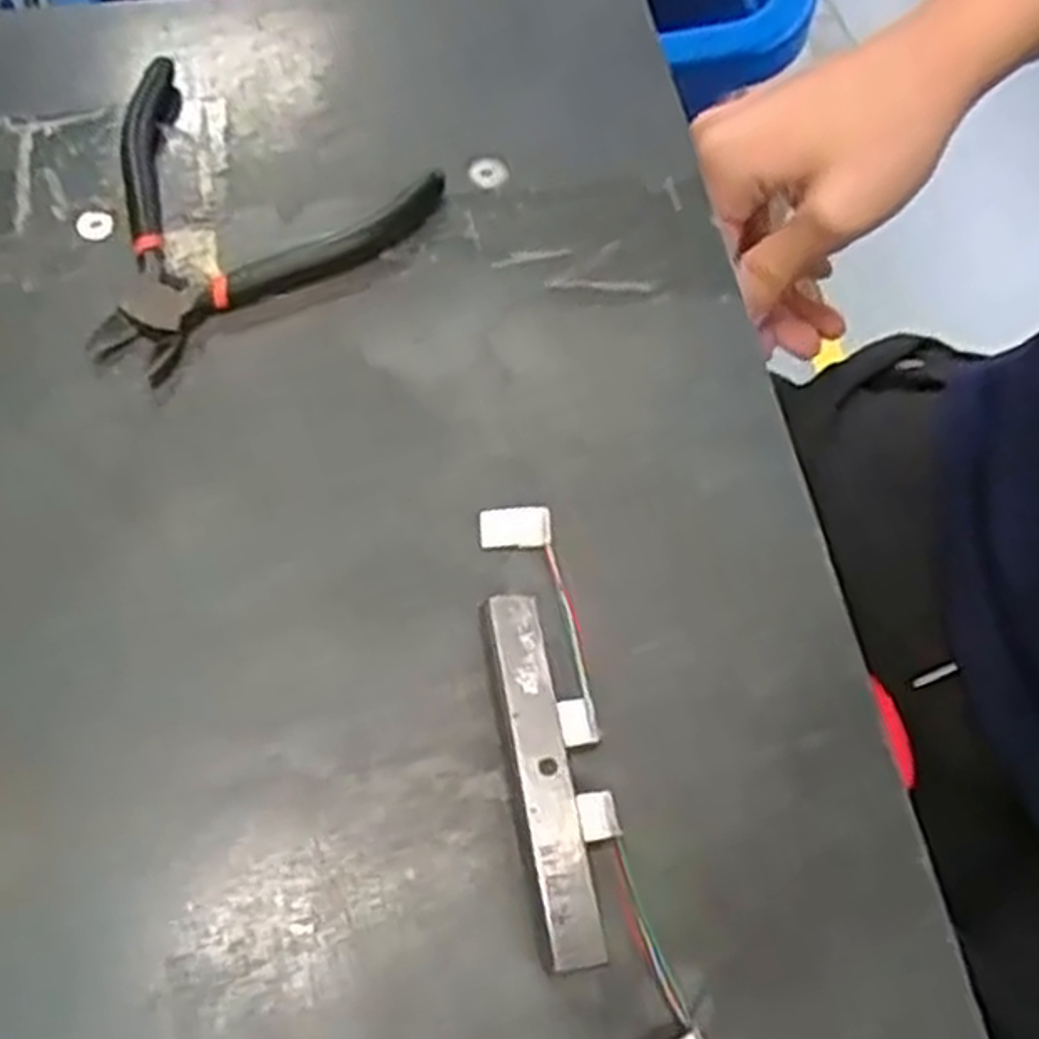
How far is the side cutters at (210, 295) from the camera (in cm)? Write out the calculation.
Opposite edges: (129, 99), (429, 222)
Actual size: about 10.6 cm
Size in pixels = sqrt((429 - 129)^2 + (222 - 99)^2) = 324 px
Focal length: about 1130 px
Depth = focal length * actual size / size in pixels = 1130 * 10.6 / 324 = 37.0 cm
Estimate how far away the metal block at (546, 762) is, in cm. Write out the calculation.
Opposite edges: (513, 592), (586, 971)
Actual size: about 10.1 cm
Size in pixels = sqrt((586 - 513)^2 + (971 - 592)^2) = 386 px
Depth = focal length * actual size / size in pixels = 1130 * 10.1 / 386 = 29.6 cm
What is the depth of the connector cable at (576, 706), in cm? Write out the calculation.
Opposite edges: (509, 506), (573, 751)
Actual size: about 7.1 cm
Size in pixels = sqrt((573 - 509)^2 + (751 - 506)^2) = 253 px
Depth = focal length * actual size / size in pixels = 1130 * 7.1 / 253 = 31.7 cm
